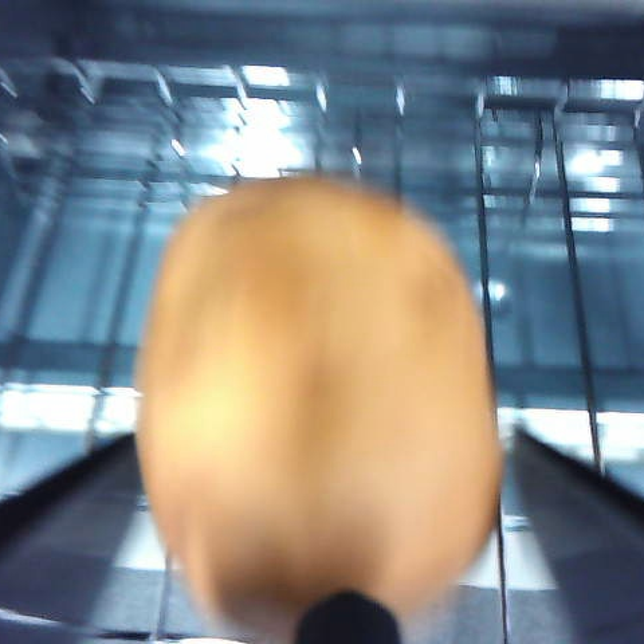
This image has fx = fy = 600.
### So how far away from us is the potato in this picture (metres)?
0.082

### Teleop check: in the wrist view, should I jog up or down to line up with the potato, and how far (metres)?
0.032 up

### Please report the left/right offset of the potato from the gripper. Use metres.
0.003 to the left

